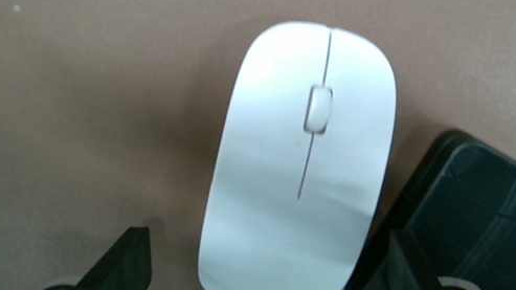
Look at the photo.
Operator: If the black phone @ (492, 227) had been mistakenly moved to exactly where the white mouse @ (298, 164) is, which way would it need to go back in the image, left or right?
Options: left | right
Robot: right
Operator: Suppose the picture is drawn on a screen starting at its bottom row. Which shows up first, the black phone @ (492, 227) or the white mouse @ (298, 164)?
Options: the white mouse | the black phone
Robot: the black phone
Operator: If a robot asked for the item further left, in the camera's view, chose wrongly, which did it take, the white mouse @ (298, 164) or the black phone @ (492, 227)?
Options: the white mouse | the black phone
Robot: the black phone
Operator: Scanning the photo from top to bottom, which of the white mouse @ (298, 164) or the black phone @ (492, 227) would you reach last?
Options: the black phone | the white mouse
Robot: the black phone
